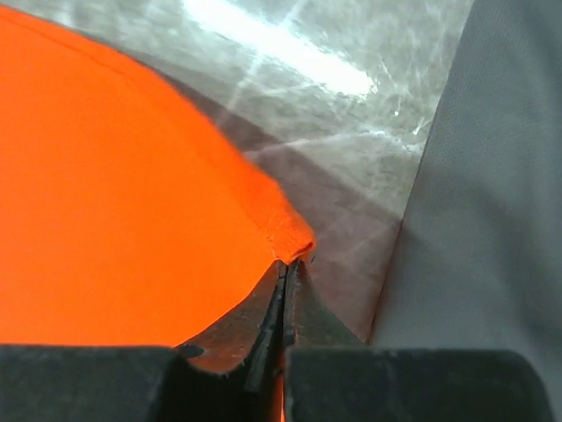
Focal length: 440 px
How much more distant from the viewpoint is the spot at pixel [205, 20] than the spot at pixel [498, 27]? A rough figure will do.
about 3 inches
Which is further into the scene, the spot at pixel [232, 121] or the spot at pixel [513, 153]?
the spot at pixel [232, 121]
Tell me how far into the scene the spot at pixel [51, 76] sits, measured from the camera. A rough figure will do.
about 11 inches
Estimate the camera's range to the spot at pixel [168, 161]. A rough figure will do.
about 10 inches
